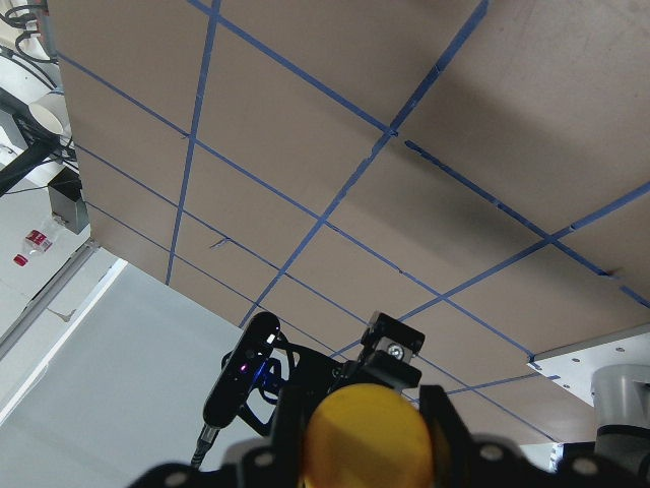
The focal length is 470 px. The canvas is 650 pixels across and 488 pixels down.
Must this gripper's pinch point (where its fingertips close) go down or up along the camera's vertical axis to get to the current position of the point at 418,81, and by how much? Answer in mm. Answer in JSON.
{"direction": "up", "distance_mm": 228}

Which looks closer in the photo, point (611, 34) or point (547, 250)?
point (611, 34)

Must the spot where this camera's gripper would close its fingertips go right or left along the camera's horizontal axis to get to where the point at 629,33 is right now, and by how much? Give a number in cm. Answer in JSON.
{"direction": "right", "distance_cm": 23.2}

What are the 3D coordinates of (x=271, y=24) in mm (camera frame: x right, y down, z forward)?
(-59, -239, 511)

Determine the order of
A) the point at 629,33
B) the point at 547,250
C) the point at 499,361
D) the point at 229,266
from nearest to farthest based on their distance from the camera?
the point at 629,33 → the point at 547,250 → the point at 499,361 → the point at 229,266

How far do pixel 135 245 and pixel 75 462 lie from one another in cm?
141.9

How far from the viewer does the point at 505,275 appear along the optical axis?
679 millimetres

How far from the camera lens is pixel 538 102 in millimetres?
456

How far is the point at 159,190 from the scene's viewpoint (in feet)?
2.971

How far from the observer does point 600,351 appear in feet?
2.271

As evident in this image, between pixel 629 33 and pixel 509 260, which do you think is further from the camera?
pixel 509 260

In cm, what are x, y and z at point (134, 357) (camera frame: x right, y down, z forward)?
(-91.9, 53.5, 225.8)

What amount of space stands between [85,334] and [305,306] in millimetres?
1656

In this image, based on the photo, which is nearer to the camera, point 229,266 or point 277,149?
point 277,149

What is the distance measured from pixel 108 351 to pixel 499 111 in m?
2.238

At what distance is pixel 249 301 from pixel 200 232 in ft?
0.858

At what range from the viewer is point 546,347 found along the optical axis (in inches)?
30.79

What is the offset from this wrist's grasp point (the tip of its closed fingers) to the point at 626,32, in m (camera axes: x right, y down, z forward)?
(0.230, -0.230, 0.218)

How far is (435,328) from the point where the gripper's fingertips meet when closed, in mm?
759

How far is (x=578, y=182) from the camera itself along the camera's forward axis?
1.663 ft

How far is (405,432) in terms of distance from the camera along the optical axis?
136mm

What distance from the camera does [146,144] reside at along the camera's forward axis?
2.613 ft

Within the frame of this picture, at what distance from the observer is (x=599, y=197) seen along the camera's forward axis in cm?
51.0

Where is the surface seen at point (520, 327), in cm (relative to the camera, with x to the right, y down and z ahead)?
(31.7, 13.4, 76.9)

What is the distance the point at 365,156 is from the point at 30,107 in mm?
671

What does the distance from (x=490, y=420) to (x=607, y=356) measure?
1.586 feet

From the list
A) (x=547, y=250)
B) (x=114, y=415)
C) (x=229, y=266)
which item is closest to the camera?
(x=547, y=250)
